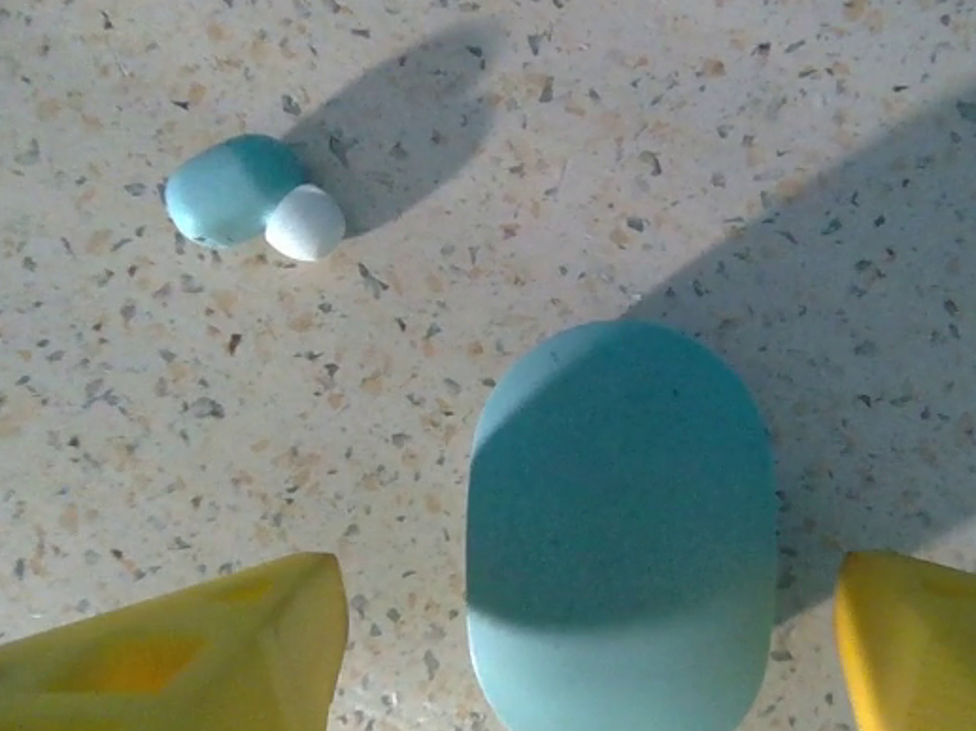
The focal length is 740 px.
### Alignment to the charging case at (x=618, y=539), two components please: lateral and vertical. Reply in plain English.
Just 0.4 centimeters right and 0.5 centimeters up.

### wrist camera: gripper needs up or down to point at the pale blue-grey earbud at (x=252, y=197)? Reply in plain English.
That's a move up.

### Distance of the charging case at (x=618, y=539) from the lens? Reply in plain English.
That's 9.5 centimeters.

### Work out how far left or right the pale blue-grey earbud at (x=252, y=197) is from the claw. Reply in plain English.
Maybe 5.2 centimeters left.

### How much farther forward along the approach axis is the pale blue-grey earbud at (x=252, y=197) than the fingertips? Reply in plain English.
4.2 centimeters.

